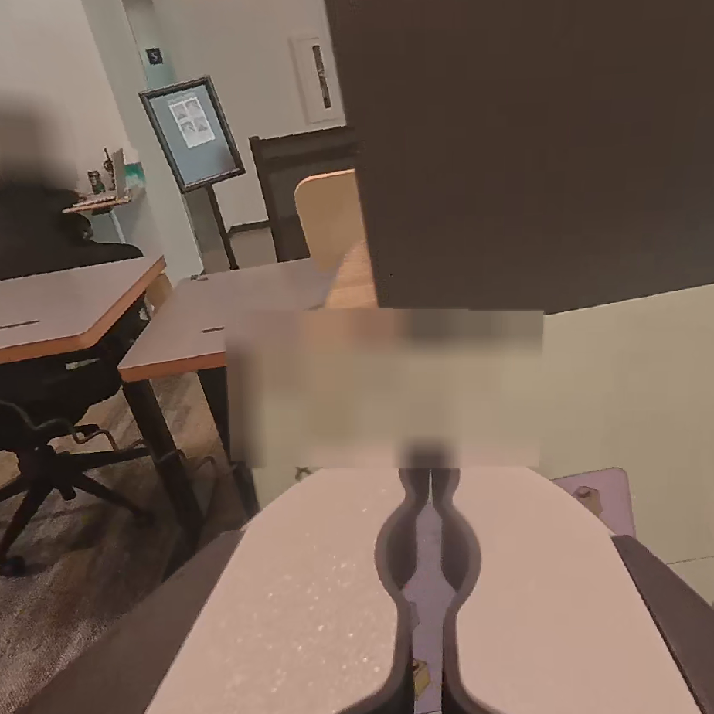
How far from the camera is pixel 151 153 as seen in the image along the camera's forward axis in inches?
175.14

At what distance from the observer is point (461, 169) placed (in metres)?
0.171

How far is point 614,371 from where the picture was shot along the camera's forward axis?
156mm

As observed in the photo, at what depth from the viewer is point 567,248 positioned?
6.54 inches

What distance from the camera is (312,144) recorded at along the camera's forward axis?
237.1 cm

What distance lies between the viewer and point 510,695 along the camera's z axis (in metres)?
0.062

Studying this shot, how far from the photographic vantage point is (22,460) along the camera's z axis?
206.3 cm

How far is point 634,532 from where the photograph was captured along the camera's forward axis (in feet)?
0.498
